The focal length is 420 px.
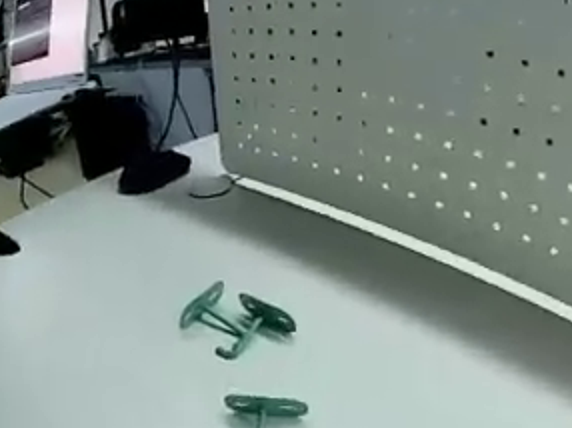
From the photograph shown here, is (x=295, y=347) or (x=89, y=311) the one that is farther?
(x=89, y=311)

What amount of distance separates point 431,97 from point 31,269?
1.260 ft

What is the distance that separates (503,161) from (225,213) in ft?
0.892

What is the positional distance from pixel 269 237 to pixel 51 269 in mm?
208

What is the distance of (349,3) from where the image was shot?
32.0cm

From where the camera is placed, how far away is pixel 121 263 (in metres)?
0.354

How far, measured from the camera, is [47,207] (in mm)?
479

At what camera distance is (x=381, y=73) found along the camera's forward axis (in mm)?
328

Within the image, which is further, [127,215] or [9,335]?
[127,215]

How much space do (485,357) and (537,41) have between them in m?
0.218

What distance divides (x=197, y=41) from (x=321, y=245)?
3022 millimetres

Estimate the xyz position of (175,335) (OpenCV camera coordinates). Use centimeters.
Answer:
(-7.5, 8.1, 27.1)

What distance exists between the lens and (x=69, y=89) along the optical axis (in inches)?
24.53

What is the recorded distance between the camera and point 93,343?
26.2 centimetres

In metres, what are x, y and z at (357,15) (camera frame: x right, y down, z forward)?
(0.059, -0.167, 0.320)

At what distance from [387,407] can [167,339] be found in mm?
150

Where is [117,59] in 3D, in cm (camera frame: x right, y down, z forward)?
(-119.5, -118.7, 279.0)

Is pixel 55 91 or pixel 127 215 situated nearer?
pixel 127 215

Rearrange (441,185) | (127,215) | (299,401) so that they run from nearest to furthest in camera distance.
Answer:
1. (299,401)
2. (441,185)
3. (127,215)

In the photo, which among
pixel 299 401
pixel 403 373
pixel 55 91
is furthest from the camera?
pixel 55 91

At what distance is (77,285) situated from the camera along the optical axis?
326 millimetres

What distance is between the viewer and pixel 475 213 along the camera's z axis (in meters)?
0.315

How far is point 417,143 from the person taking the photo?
1.084 feet
